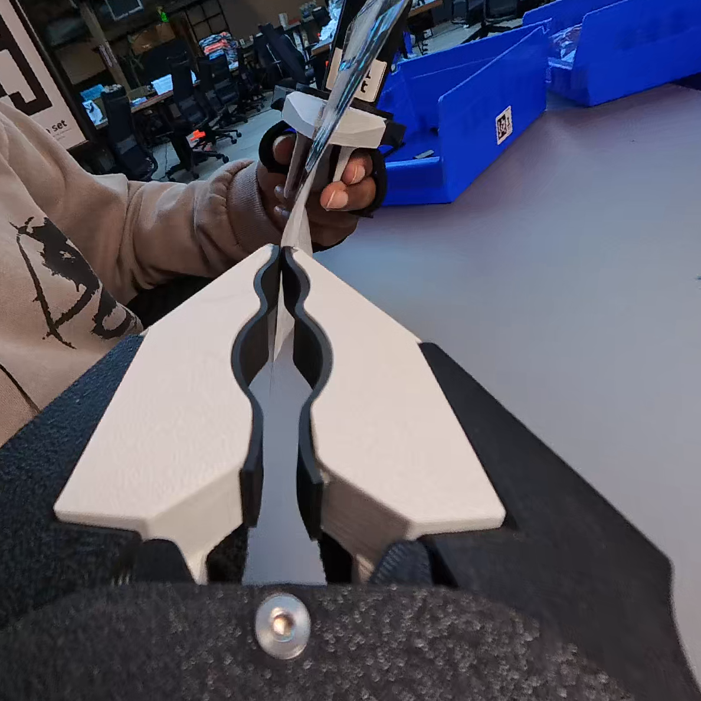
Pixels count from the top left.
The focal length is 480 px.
[request] The surface at column 268, row 259 is it farther from camera than the surface at column 221, row 562?
[reply] No.
[request] Judging by depth only, is the surface at column 246, row 413 nearer to the viewer than the surface at column 336, row 279?
[reply] Yes.
[request] Which is closer: the surface at column 541, row 32, the surface at column 175, row 164?
[reply] The surface at column 541, row 32.
[request] Work out how far the surface at column 605, row 273 is from the camera's viewpoint.
[reply] About 12.6 inches.
